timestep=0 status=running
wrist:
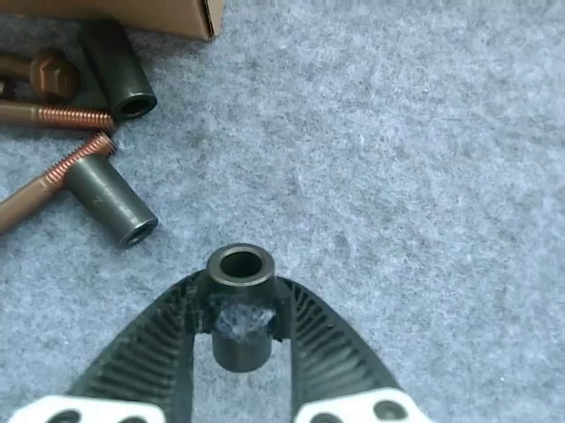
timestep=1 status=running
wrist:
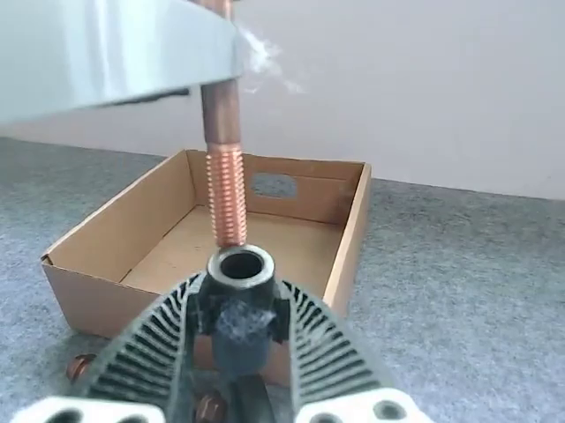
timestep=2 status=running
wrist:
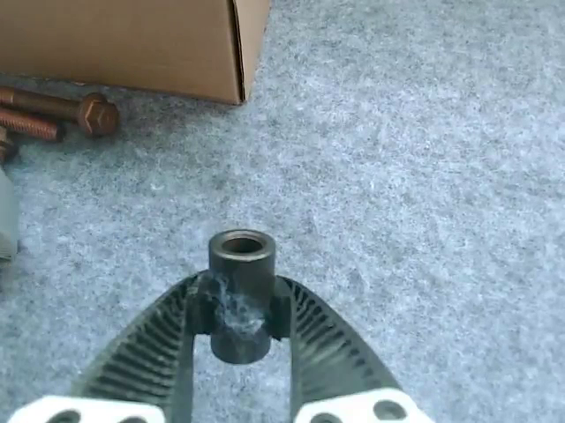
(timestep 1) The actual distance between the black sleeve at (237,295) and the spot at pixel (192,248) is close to 26.5 cm.
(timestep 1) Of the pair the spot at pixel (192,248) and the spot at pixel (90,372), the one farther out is the spot at pixel (192,248).
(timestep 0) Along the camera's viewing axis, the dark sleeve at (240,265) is 11.4 cm out.
